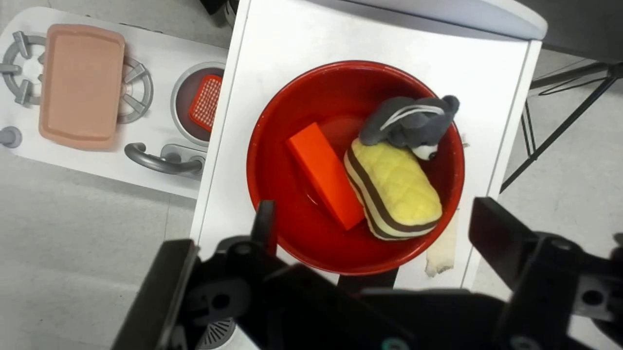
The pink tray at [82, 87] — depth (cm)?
It's 68.2 cm away.
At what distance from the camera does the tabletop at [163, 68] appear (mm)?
Depth: 702 mm.
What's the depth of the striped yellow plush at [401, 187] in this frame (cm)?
Somewhere near 25.2 cm.
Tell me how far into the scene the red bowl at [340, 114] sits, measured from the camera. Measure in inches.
It's 12.3 in away.
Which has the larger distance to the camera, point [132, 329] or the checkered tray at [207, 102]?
The checkered tray at [207, 102] is deeper.
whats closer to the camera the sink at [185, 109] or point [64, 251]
It's the sink at [185, 109].
